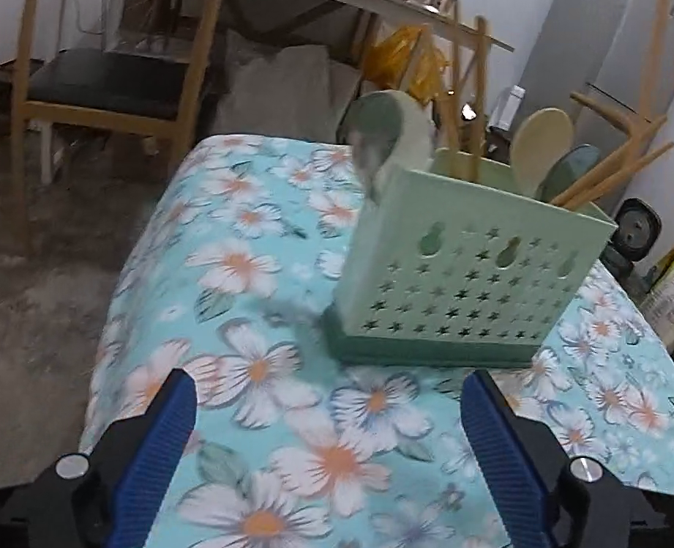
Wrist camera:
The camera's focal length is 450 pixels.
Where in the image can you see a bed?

This image doesn't seem to have a bed in it.

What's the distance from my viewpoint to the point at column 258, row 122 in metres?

About 1.43 meters from the camera.

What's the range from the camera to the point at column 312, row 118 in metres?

It's roughly 1.59 meters from the lens.

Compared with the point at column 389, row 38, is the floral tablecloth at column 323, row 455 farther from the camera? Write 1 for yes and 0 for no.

0

